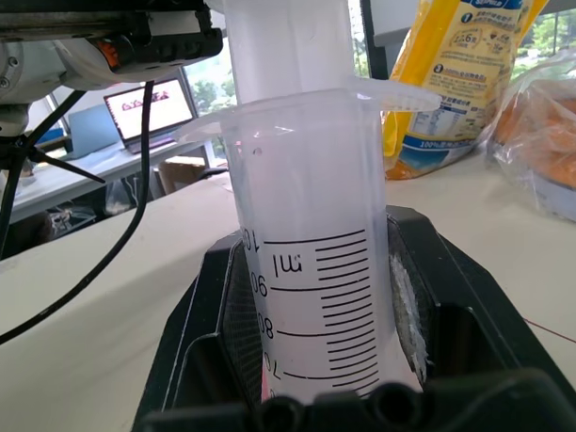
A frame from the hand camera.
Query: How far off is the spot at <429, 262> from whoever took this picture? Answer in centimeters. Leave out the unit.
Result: 7
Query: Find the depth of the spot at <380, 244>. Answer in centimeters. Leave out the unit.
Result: 8
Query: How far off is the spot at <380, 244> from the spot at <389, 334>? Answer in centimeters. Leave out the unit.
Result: 2
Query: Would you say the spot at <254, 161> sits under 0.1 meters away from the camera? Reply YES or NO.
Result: YES
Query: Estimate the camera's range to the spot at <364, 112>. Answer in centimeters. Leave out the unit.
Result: 8
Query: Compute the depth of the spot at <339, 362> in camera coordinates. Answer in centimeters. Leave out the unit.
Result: 8
